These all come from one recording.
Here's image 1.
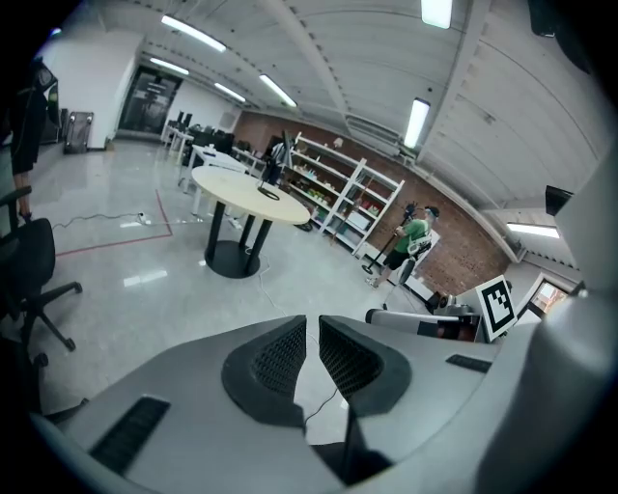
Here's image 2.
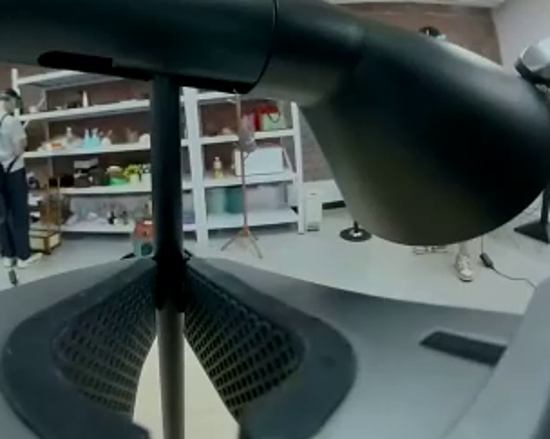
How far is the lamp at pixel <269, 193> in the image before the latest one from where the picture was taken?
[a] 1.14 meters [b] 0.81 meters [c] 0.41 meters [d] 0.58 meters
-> a
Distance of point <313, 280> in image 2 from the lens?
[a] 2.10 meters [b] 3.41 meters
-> a
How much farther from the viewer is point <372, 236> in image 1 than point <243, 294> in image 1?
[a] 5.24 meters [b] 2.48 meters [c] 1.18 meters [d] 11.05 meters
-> b
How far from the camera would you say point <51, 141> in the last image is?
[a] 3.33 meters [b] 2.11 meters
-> b
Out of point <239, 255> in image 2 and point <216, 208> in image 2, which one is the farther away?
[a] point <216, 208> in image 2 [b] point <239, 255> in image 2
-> a
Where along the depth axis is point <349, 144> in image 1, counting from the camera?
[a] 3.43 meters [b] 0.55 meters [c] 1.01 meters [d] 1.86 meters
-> a
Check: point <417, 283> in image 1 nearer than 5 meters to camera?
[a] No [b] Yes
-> b
